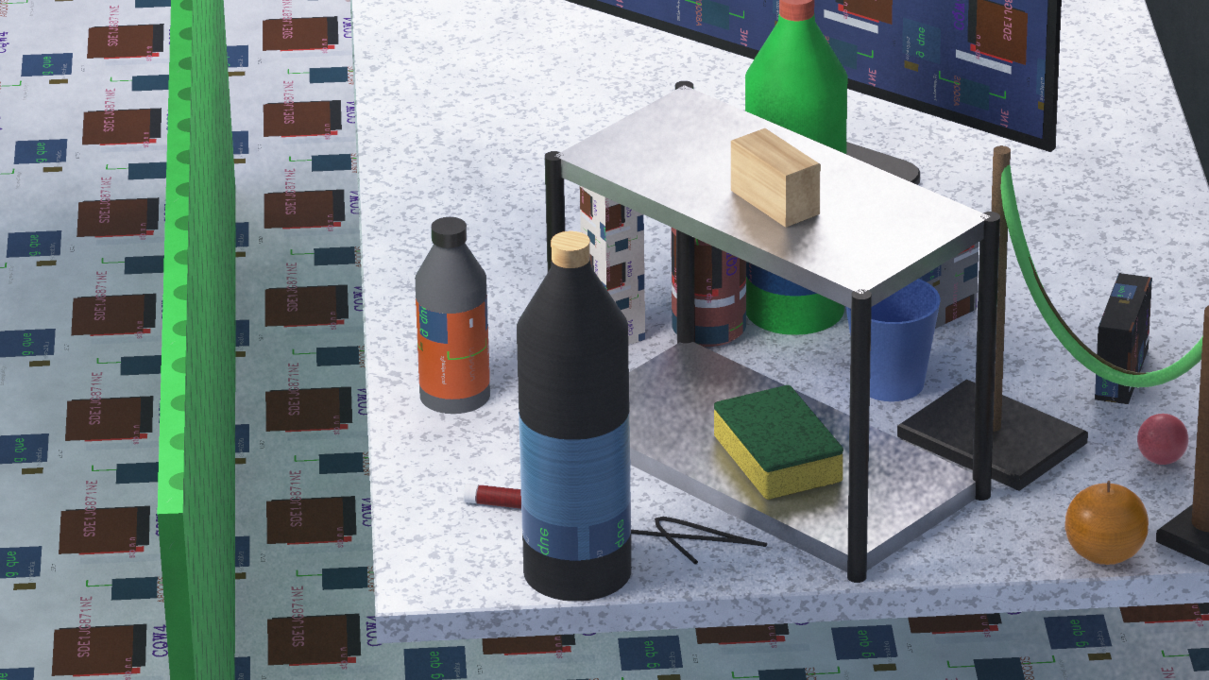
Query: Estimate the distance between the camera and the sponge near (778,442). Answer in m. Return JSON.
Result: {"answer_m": 3.95}
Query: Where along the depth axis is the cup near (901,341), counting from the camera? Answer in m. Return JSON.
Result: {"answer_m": 4.06}
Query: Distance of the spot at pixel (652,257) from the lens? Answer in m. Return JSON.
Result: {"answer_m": 4.31}
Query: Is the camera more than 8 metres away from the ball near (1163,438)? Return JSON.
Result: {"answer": false}
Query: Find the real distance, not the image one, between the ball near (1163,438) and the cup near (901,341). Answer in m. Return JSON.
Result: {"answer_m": 0.24}
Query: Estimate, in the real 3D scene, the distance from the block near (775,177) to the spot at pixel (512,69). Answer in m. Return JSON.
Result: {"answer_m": 0.84}
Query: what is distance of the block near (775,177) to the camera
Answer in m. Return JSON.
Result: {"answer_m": 3.81}
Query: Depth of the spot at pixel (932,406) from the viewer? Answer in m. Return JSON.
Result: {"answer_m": 4.06}
